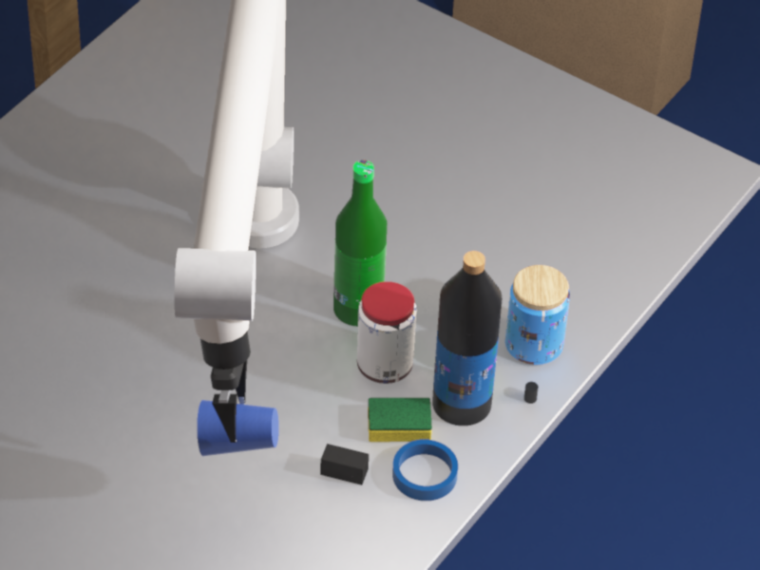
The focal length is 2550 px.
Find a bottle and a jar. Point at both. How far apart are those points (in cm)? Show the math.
Bottle: pixel (358, 245), depth ≈ 371.5 cm
Jar: pixel (386, 332), depth ≈ 368.0 cm
Difference across the image ≈ 13.3 cm
Depth difference = 371.5 − 368.0 = 3.5 cm
Straight-line distance = √(difference across the image² + depth difference²) = √(13.3² + 3.5²) = 13.8 cm
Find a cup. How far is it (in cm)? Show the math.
Position in the image: (249, 429)
Edge pixels: (197, 427), (278, 427)
Apparent size = 278 − 197 = 81 px
Real size ≈ 11.2 cm
Distance from the camera = focal length × real size ÷ apparent size = 2550 × 11.2 ÷ 81 = 352.6 cm
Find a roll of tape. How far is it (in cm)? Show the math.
Position in the image: (425, 490)
Edge pixels: (392, 467), (457, 472)
Apparent size = √((457 − 392)² + (472 − 467)²) = 65 px
Real size ≈ 9.2 cm
Distance from the camera = focal length × real size ÷ apparent size = 2550 × 9.2 ÷ 65 = 360.9 cm
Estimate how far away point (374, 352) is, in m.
3.718
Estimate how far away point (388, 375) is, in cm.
375.1
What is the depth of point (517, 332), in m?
3.763
